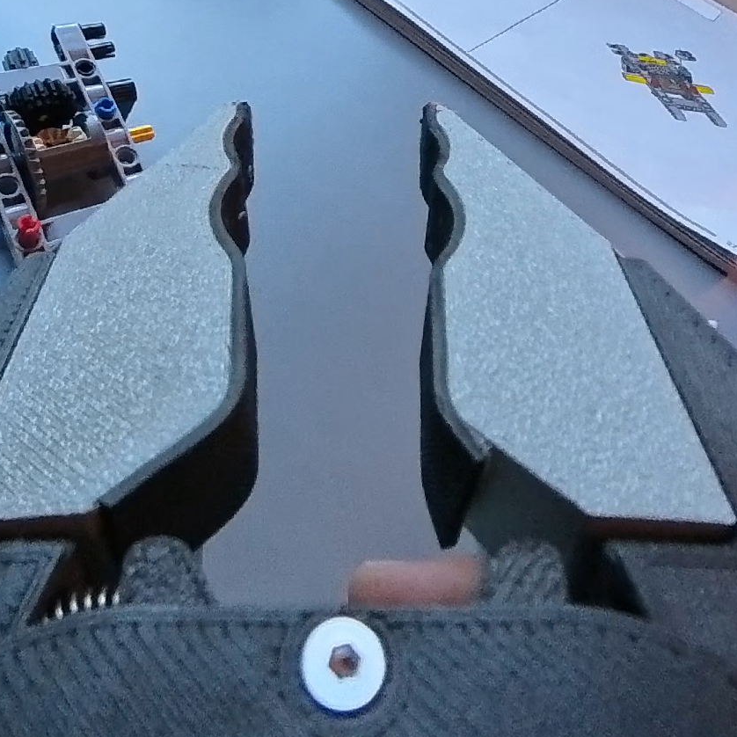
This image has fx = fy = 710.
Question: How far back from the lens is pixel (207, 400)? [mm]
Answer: Approximately 76 mm.

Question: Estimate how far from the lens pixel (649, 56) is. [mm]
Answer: Approximately 321 mm.

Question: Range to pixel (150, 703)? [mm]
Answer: Approximately 55 mm.

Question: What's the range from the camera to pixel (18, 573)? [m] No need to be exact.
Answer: Approximately 0.06 m.

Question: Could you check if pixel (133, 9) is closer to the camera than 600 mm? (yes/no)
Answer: Yes.

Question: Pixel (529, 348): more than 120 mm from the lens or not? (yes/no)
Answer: No.

